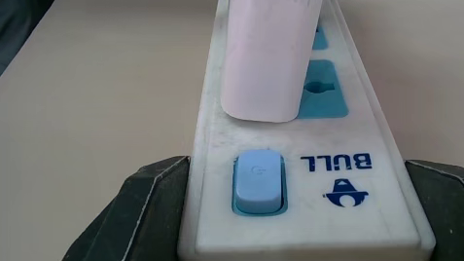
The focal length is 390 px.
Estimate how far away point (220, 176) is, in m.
0.09
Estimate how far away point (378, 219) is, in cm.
8.3
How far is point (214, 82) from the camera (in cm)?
12.3
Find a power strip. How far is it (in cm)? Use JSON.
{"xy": [351, 231], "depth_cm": 8.1}
